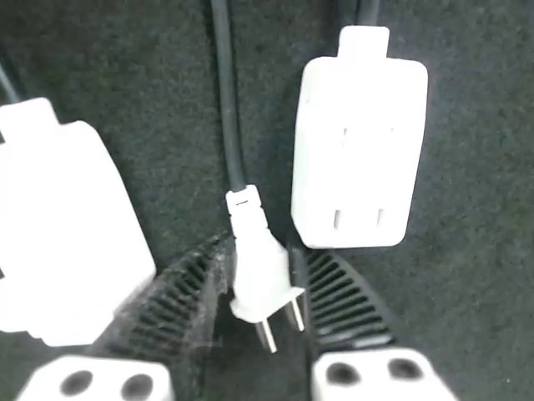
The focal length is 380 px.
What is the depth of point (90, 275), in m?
0.09
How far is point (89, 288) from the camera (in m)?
0.09
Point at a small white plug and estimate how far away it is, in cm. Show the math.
Position in the image: (264, 290)
Edges: (234, 279), (287, 256)
Size in pixels = √((287 − 234)² + (279 − 256)²) = 58 px
True size ≈ 1.8 cm
Distance = focal length × true size ÷ size in pixels = 380 × 1.8 ÷ 58 = 11.8 cm
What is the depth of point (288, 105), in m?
0.11
